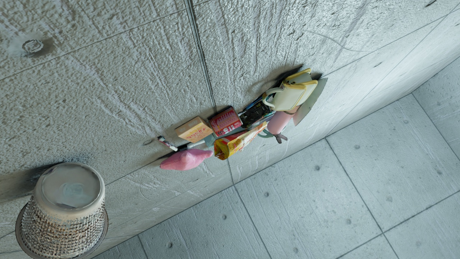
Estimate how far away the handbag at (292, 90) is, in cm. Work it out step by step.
Opposite edges: (262, 101), (310, 70)
Physical size ≈ 18.4 cm
Size in the image = √((310 - 262)² + (101 - 70)²) = 57 px
Focal length ≈ 330 px
Distance from the camera = focal length · physical size / size in the image = 330 · 18.4 / 57 = 106.5 cm
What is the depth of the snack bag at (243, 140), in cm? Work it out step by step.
Opposite edges: (214, 146), (266, 126)
Physical size ≈ 20.0 cm
Size in the image = √((266 - 214)² + (146 - 126)²) = 56 px
Distance from the camera = focal length · physical size / size in the image = 330 · 20.0 / 56 = 117.9 cm
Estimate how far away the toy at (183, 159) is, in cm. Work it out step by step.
Opposite edges: (159, 166), (213, 153)
Physical size ≈ 20.4 cm
Size in the image = √((213 - 159)² + (166 - 153)²) = 56 px
Distance from the camera = focal length · physical size / size in the image = 330 · 20.4 / 56 = 120.2 cm
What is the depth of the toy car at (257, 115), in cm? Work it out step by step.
Opposite edges: (241, 126), (269, 108)
Physical size ≈ 11.8 cm
Size in the image = √((269 - 241)² + (126 - 108)²) = 33 px
Distance from the camera = focal length · physical size / size in the image = 330 · 11.8 / 33 = 118.0 cm
